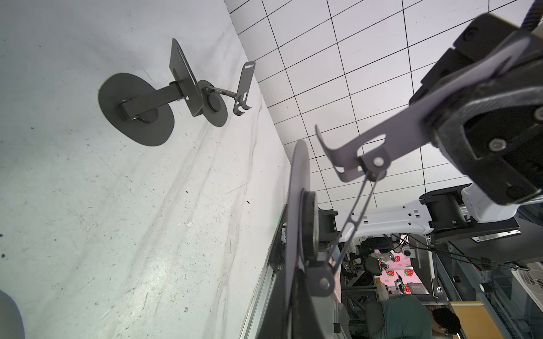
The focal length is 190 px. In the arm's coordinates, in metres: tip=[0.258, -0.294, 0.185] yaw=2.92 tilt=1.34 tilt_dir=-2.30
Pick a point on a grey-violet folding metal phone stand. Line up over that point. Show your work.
Grey-violet folding metal phone stand: pixel (134, 106)
Going straight down, the gripper lands at: (96, 285)
Error right in the picture ≈ -0.036 m, after correcting for the viewing angle (in raw pixels, the point is right of the landing spot)
Error up in the picture ≈ 0.164 m
Picture right, in the arm's axes = (cos(yaw), sin(yaw)) = (cos(2.92), sin(2.92)) = (-0.976, 0.220)
Picture up, in the arm's axes = (-sin(yaw), cos(yaw)) = (-0.220, -0.976)
Move = error right × picture right + error up × picture up = -0.036 × (-0.976, 0.220) + 0.164 × (-0.220, -0.976) = (-0.001, -0.168) m
Goal = tip + move = (0.258, -0.294) + (-0.001, -0.168) = (0.257, -0.462) m
Length of the move = √((-0.001)² + (-0.168)²) = 0.168 m
Already lined up (within 0.02 m)? 0.168 ≥ 0.02, so no
